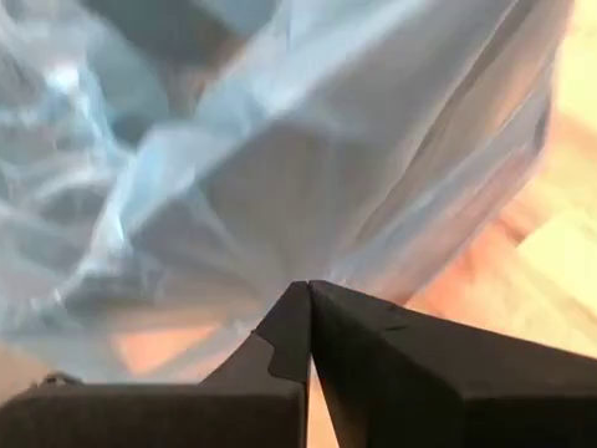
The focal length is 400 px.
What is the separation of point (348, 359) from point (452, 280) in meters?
0.243

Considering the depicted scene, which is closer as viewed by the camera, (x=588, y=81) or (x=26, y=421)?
(x=26, y=421)

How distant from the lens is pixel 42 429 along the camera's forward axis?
0.113 ft

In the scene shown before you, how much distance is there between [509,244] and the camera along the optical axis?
281 millimetres

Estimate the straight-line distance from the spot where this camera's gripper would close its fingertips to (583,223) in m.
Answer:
0.241

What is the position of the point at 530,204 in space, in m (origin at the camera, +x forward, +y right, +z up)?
(0.282, 0.155, 0.013)

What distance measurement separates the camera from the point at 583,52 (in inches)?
11.55

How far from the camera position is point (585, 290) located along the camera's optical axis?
0.260 metres

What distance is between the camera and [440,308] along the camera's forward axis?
0.285 metres

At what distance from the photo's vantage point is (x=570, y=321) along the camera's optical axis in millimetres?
259

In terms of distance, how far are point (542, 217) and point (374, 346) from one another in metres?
0.259

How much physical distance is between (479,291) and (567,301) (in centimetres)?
4.9

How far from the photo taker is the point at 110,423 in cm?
3.5

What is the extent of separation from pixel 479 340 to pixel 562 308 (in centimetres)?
24.7

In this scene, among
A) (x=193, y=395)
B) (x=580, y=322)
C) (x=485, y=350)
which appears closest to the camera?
(x=193, y=395)

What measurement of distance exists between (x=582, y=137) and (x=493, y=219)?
78 mm

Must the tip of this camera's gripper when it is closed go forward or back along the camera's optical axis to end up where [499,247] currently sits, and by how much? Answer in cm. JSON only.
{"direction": "forward", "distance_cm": 17.3}

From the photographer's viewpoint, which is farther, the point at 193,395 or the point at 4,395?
the point at 4,395

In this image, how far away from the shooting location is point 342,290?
96 mm

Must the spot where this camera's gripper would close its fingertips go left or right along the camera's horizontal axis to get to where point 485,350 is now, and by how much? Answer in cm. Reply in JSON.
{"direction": "right", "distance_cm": 2.3}

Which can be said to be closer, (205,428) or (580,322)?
(205,428)

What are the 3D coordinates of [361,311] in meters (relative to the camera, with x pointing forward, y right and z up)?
(0.076, 0.012, -0.016)

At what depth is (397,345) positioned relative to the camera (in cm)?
5.7

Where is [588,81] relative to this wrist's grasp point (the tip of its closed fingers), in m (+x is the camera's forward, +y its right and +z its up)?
(0.178, 0.195, 0.116)

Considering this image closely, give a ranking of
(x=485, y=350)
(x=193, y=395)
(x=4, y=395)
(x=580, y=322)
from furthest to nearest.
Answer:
(x=4, y=395) > (x=580, y=322) > (x=485, y=350) > (x=193, y=395)

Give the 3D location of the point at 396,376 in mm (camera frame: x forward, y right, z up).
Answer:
(60, 14, -22)
